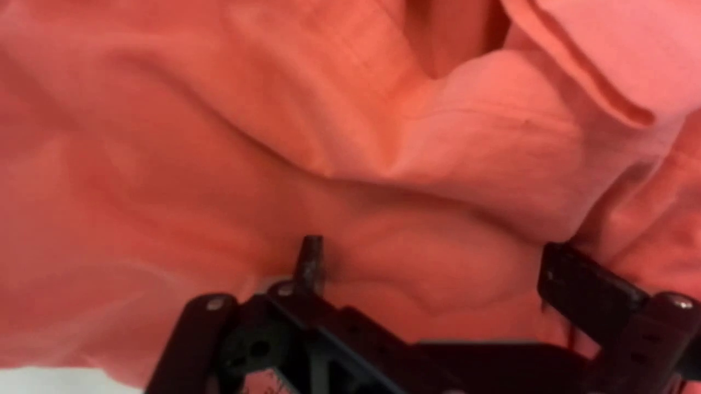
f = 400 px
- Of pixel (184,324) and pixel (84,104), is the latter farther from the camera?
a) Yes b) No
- a) Yes
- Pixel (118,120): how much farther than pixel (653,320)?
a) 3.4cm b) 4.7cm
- b) 4.7cm
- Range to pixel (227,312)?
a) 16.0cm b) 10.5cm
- b) 10.5cm
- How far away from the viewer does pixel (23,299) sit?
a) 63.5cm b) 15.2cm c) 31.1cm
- b) 15.2cm
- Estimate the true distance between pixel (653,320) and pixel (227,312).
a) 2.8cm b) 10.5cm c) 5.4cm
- b) 10.5cm
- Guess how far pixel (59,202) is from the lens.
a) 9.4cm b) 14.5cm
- b) 14.5cm
